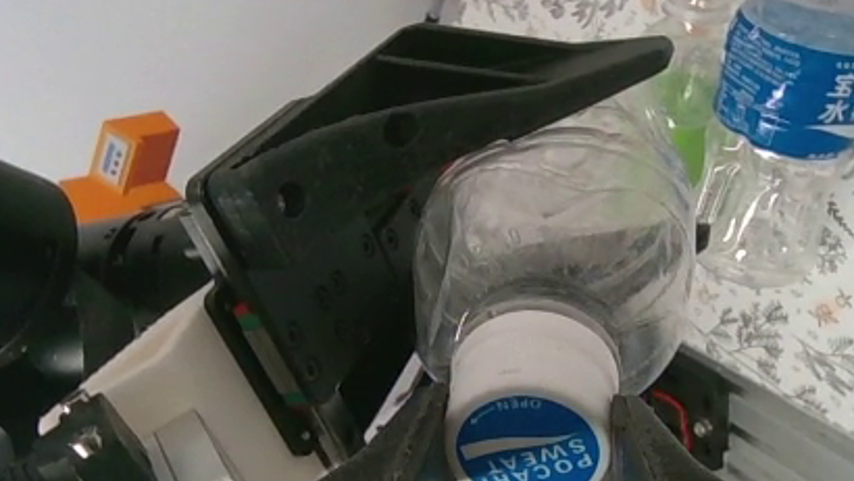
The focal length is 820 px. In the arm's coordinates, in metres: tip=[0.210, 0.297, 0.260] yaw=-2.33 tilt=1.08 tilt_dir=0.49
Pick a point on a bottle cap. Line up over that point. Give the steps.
Bottle cap: at (534, 375)
Spot straight below the gripper: right of the picture
Gap right in the picture ≈ 0.009 m (measured in the arm's xy plane; from this camera angle, the point appears left of the landing spot)
Gap up in the picture ≈ 0.014 m
Picture right, in the arm's axes = (cos(yaw), sin(yaw)) = (cos(-2.33), sin(-2.33)) = (-0.688, -0.725)
Picture up, in the arm's axes = (-sin(yaw), cos(yaw)) = (0.725, -0.688)
Move = gap right × picture right + gap up × picture up = 0.009 × (-0.688, -0.725) + 0.014 × (0.725, -0.688) = (0.004, -0.016) m
Goal = tip + move = (0.210, 0.297) + (0.004, -0.016) = (0.214, 0.281) m
Distance to move = √(0.004² + (-0.016)²) = 0.016 m
Lined up to begin with (within 0.02 m)? 0.016 < 0.02, so yes
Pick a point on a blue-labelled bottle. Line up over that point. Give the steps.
Blue-labelled bottle: at (802, 57)
Spot straight below the gripper: right of the picture
Gap right in the picture ≈ -0.124 m
Gap up in the picture ≈ 0.003 m
Picture right, in the arm's axes = (cos(yaw), sin(yaw)) = (cos(-2.33), sin(-2.33)) = (-0.688, -0.725)
Picture up, in the arm's axes = (-sin(yaw), cos(yaw)) = (0.725, -0.688)
Move = gap right × picture right + gap up × picture up = -0.124 × (-0.688, -0.725) + 0.003 × (0.725, -0.688) = (0.087, 0.088) m
Goal = tip + move = (0.210, 0.297) + (0.087, 0.088) = (0.297, 0.385) m
Distance to move = √(0.087² + 0.088²) = 0.124 m
Lined up to begin with (within 0.02 m)? 0.124 ≥ 0.02, so no
